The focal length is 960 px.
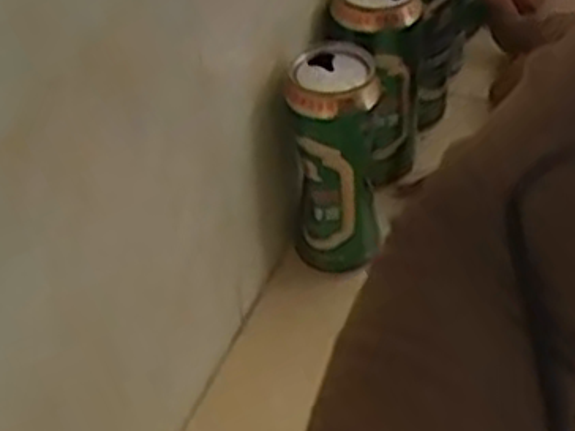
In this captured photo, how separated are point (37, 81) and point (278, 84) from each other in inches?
10.47

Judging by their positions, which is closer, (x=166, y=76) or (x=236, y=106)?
(x=166, y=76)

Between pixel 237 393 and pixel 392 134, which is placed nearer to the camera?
pixel 237 393

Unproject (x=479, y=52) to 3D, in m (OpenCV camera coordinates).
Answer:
(0.168, -0.143, 0.850)

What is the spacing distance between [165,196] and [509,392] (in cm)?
24.4

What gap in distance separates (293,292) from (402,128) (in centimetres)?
14.6

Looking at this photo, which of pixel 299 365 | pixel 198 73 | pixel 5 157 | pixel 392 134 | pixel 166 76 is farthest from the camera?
pixel 392 134

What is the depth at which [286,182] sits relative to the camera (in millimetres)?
674

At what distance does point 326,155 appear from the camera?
0.609 meters

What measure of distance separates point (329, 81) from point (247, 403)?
0.215 m

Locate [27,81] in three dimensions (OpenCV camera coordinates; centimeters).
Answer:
(-10.3, -5.3, 37.8)

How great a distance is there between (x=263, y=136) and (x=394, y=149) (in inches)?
5.18

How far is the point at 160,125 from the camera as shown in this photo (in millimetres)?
474

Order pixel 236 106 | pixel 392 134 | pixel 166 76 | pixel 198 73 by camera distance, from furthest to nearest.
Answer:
pixel 392 134 > pixel 236 106 > pixel 198 73 > pixel 166 76

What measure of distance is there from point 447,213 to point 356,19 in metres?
0.351

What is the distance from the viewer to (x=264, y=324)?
67.1cm

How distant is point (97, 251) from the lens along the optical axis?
1.473 feet

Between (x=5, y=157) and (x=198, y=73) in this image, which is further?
(x=198, y=73)

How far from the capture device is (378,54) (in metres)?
0.663

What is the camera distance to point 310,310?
67.8 centimetres

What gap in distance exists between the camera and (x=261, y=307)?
679mm

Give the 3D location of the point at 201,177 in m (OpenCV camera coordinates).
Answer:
(-0.049, -0.022, 0.544)

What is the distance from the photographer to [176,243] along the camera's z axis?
53.8 centimetres
